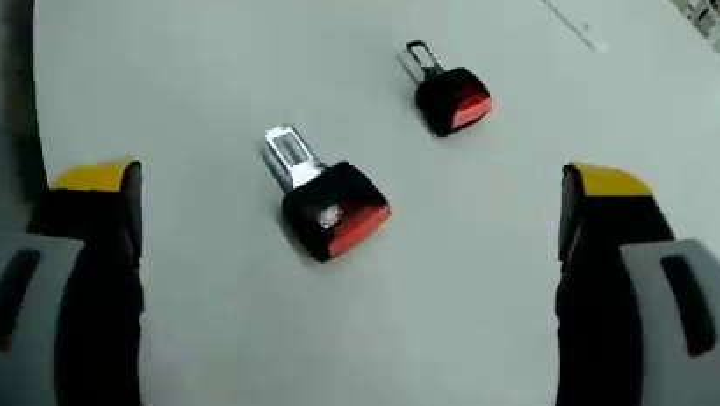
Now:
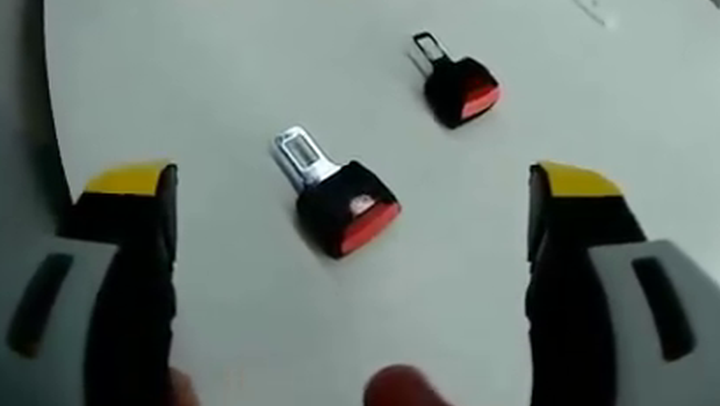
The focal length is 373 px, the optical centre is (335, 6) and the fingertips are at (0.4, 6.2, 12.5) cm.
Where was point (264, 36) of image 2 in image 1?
[256, 32]
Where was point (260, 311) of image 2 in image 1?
[238, 312]
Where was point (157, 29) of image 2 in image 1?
[147, 19]
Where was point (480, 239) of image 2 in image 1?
[469, 250]
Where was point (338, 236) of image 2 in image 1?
[325, 237]
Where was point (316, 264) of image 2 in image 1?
[302, 265]
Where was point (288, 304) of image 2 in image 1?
[268, 306]
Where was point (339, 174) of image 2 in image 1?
[328, 175]
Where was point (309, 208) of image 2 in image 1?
[296, 207]
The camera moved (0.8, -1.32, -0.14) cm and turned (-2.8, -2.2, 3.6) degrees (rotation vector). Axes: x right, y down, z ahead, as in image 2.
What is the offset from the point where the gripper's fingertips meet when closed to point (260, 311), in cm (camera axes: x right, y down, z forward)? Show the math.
Match in image 1: (238, 312)
Lens distortion: too large to triangulate
Depth ≈ 15.6 cm
Right of the camera ≈ -4.3 cm
Down from the camera ≈ 17.4 cm
From the fingertips = (right, down, depth) - fingertips = (-4.3, 17.4, 15.6) - (0.4, 6.2, 12.5) = (-4.7, 11.2, 3.1) cm
Between the fingers? no
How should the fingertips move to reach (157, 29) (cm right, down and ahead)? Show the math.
Match in image 1: (147, 19)
Lens distortion: significant, but it mostly cancels in the depth
With the camera's turn undone = (147, 19) rotated by (2.8, 2.2, -3.6) degrees = (165, 12)
Disparity in y = 12 - 29 = -17 px
Pixels from centre = 12 - 6 = 6 px
Depth = (focal length · move down - pixels from centre · move ahead) / disparity = (373 · (-1.32) - 6 · (-0.14)) / (-17) = (-492.36 - (-0.84)) / (-17) = -491.52 / (-17) = 28.9 cm
Right of the camera ≈ -15.1 cm
Down from the camera ≈ 1.9 cm
From the fingertips = (right, down, depth) - fingertips = (-15.1, 1.9, 28.9) - (0.4, 6.2, 12.5) = (-15.5, -4.3, 16.4) cm
Between the fingers? no
